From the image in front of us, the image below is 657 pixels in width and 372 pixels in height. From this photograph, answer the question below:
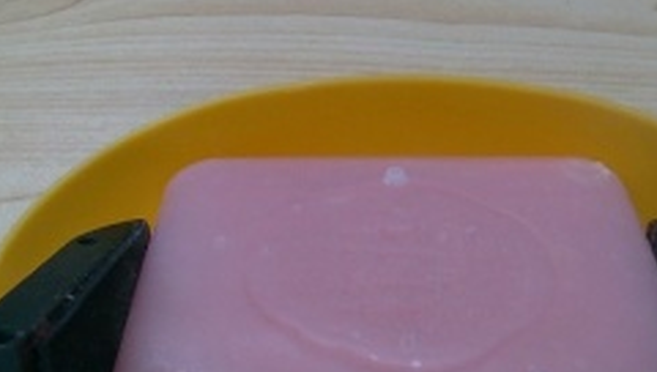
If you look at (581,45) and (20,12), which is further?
(20,12)

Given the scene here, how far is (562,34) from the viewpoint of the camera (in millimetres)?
168

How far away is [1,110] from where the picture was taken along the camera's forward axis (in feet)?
0.585

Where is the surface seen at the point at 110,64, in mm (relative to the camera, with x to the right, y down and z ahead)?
(-64, -36, 181)

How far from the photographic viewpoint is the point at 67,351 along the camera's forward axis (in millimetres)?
68

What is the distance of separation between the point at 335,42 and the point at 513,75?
0.051 metres

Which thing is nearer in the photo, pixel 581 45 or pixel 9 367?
pixel 9 367

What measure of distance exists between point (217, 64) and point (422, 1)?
63 mm

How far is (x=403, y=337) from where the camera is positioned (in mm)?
68

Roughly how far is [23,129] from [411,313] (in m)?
0.146

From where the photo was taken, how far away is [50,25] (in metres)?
0.190

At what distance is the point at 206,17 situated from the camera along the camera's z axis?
0.184 metres

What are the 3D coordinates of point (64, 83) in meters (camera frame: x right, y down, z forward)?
(-0.078, -0.030, 0.180)

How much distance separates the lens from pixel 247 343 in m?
0.069

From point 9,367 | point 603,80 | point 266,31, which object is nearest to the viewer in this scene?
point 9,367

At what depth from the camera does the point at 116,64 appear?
18.1 centimetres

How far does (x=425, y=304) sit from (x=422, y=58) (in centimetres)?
11.2

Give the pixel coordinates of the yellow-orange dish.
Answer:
[409, 113]
